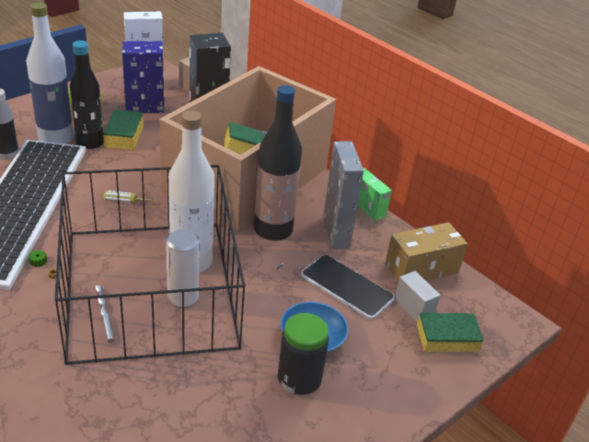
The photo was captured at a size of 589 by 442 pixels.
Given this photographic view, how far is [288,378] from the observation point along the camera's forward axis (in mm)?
1111

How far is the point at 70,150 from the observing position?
1553mm

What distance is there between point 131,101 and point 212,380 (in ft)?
2.635

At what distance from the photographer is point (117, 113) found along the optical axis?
1.639 meters

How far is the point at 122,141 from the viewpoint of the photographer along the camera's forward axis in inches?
62.41

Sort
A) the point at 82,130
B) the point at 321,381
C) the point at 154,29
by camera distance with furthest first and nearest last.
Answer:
the point at 154,29 → the point at 82,130 → the point at 321,381

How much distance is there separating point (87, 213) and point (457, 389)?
0.751m

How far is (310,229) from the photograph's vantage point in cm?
144.3

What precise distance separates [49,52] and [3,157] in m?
0.243

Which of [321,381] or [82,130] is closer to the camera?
[321,381]

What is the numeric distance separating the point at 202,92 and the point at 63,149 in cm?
32.1

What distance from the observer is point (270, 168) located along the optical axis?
131.0 cm

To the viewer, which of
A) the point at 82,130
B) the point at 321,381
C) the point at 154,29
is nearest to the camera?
the point at 321,381

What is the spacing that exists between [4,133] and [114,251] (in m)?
0.384

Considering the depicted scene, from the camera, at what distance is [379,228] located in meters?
1.464

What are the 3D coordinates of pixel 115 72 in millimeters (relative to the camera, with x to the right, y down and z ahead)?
(-452, -375, 1864)

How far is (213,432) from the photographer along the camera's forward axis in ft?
3.496

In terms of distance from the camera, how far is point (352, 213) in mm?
1356

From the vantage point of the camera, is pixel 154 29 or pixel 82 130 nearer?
pixel 82 130

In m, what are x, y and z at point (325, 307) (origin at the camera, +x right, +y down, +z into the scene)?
(0.052, 0.144, 1.254)

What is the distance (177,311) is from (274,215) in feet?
0.858

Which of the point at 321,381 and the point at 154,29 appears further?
the point at 154,29

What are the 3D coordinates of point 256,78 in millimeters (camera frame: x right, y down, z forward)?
(-81, -302, 1579)
